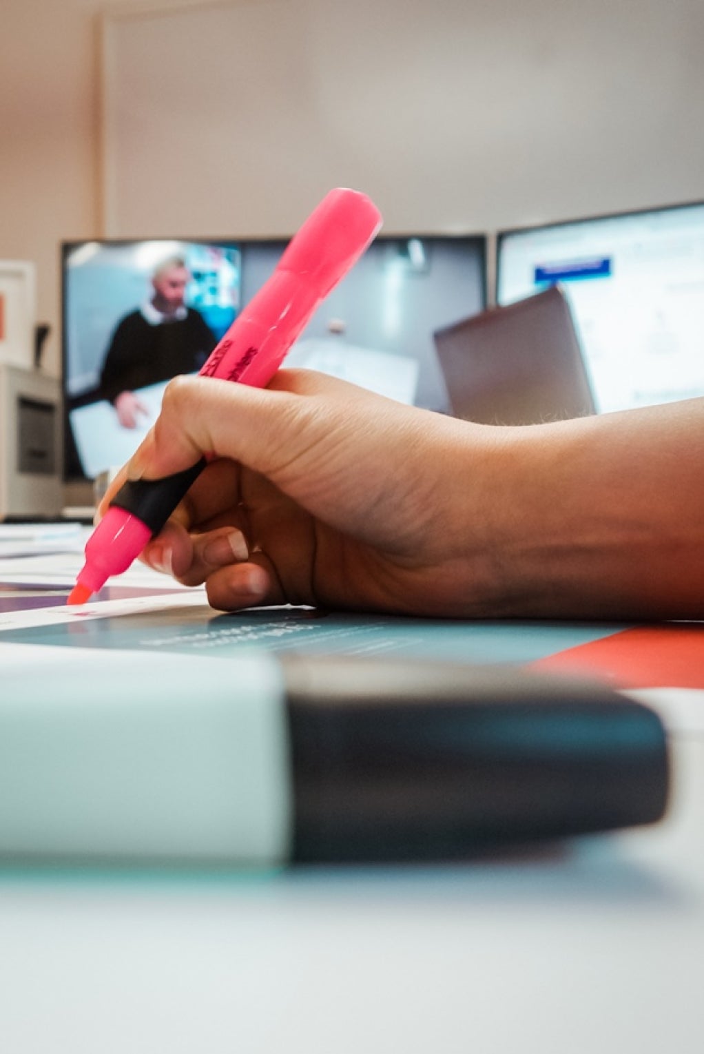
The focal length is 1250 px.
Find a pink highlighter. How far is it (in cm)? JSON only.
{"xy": [240, 365], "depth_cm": 29.5}
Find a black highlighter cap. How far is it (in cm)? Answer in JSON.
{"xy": [461, 759], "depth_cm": 16.9}
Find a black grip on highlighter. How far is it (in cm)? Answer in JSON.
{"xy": [156, 495], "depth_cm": 28.5}
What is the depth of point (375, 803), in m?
0.168
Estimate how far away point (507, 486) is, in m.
0.264
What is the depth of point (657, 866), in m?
0.167
